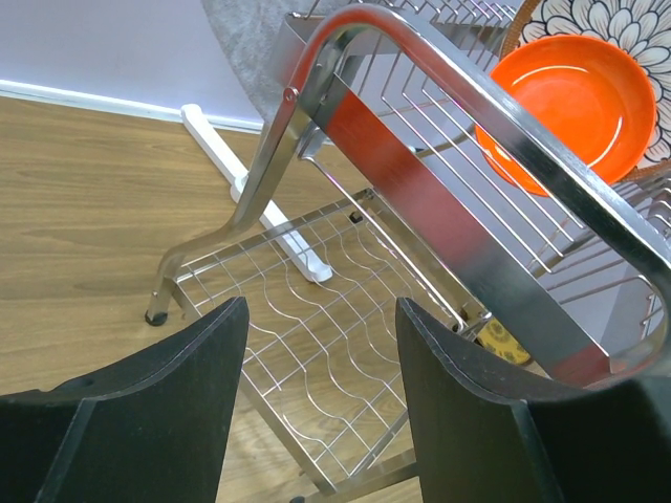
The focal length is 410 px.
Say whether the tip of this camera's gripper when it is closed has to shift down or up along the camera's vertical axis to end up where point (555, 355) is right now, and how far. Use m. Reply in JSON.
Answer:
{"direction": "down", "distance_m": 0.027}

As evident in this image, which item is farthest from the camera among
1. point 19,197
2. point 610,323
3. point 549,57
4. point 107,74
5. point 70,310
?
point 107,74

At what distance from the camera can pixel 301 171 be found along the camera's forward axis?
2.433 ft

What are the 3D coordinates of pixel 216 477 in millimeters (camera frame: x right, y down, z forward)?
(-34, 61, 112)

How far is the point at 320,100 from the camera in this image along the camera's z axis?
21.7cm

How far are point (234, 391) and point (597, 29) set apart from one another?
0.441 m

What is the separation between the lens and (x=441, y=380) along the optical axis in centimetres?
8.6

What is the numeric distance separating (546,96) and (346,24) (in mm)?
285

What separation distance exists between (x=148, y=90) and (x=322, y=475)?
0.617 meters

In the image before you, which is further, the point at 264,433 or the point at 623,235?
the point at 264,433

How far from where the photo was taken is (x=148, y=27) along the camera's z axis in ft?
1.901

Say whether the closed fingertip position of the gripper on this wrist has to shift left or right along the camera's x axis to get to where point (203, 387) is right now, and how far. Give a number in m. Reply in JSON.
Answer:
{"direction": "left", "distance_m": 0.027}

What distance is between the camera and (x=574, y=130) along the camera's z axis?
14.67 inches

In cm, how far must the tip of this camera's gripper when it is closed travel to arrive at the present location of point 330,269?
45.9

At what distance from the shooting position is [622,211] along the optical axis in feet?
0.460

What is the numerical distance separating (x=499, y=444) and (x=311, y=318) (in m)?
0.515

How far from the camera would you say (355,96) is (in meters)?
0.206

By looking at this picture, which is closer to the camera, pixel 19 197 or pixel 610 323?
pixel 610 323

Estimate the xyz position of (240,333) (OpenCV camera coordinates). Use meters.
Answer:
(-0.033, 0.026, 0.137)

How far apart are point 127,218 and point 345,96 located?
1.394 ft

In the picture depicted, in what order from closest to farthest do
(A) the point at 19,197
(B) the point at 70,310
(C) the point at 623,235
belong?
1. (C) the point at 623,235
2. (B) the point at 70,310
3. (A) the point at 19,197

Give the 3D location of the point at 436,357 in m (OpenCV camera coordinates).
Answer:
(0.022, 0.022, 0.091)

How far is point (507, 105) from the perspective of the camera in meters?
0.151

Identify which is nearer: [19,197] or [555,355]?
[555,355]

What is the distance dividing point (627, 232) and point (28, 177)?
609 mm

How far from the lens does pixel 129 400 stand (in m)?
0.066

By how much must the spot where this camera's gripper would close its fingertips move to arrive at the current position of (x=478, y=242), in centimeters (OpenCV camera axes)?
(7.2, -2.5, 4.2)
